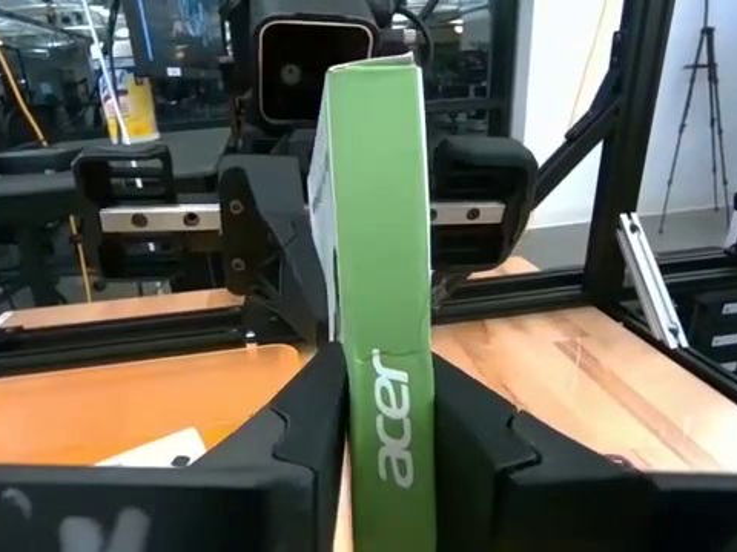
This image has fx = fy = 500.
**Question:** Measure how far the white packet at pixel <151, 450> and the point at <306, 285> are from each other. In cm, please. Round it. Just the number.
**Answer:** 27

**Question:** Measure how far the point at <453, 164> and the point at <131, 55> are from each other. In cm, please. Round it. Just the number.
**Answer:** 68

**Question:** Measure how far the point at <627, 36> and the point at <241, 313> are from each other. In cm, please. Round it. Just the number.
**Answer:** 48

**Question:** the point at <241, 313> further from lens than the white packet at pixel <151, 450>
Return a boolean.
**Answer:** true

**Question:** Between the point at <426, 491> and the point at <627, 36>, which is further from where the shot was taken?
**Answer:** point at <627, 36>

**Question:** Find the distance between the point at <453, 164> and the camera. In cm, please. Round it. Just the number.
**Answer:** 21

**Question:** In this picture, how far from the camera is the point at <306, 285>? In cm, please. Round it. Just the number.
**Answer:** 17

